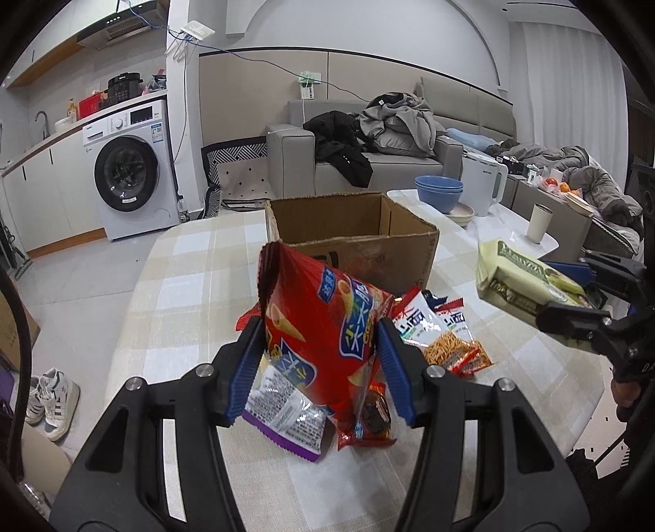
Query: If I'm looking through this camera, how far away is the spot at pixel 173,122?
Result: 149.1 cm.
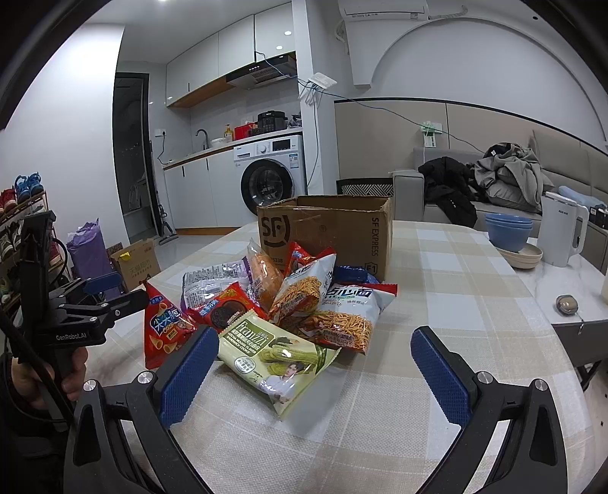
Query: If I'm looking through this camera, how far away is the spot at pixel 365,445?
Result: 13.7 cm.
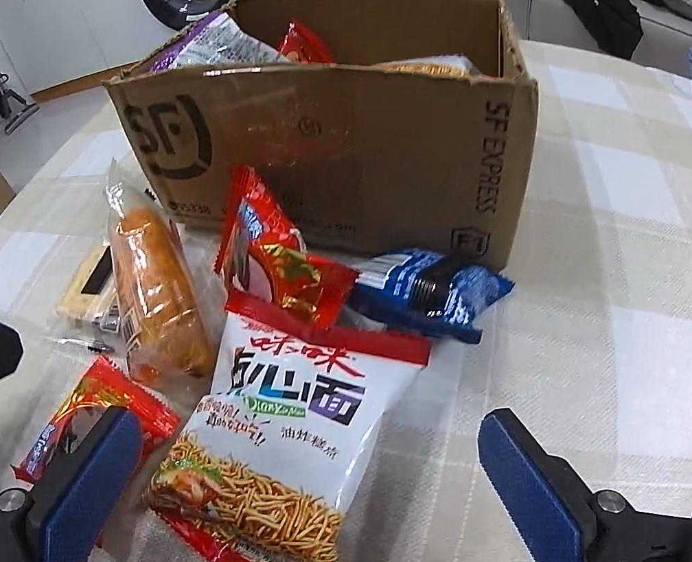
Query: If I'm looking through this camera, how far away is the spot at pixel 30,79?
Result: 206.4 cm.
